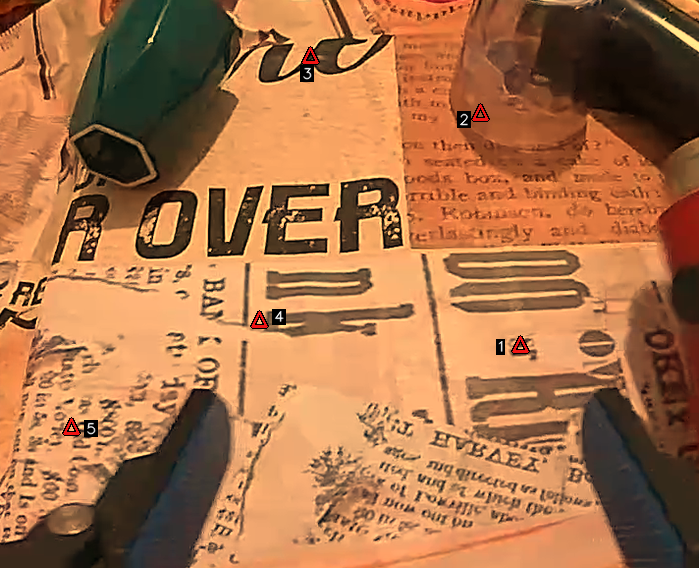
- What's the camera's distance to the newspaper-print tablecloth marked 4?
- 239mm
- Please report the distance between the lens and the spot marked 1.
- 226mm
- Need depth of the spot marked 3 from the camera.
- 338mm
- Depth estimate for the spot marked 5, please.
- 214mm
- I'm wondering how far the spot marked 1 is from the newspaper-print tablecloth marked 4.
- 103mm
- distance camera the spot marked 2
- 284mm
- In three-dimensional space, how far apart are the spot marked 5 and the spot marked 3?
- 243mm
